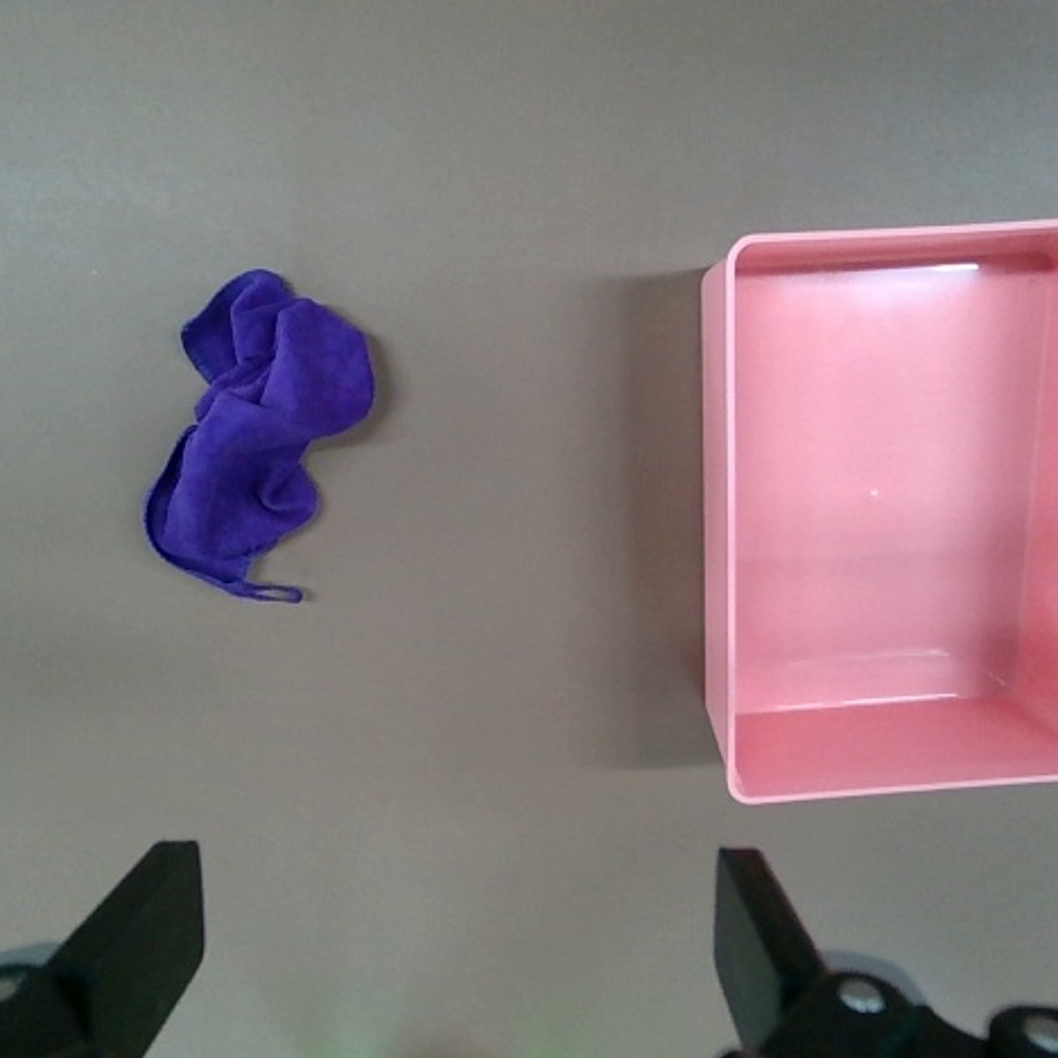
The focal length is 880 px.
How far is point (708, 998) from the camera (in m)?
0.675
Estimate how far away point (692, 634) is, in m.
0.599
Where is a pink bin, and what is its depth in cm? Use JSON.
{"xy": [939, 396], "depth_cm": 56.3}
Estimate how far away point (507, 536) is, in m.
0.580
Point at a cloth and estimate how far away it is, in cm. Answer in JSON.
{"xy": [285, 367], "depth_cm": 49.1}
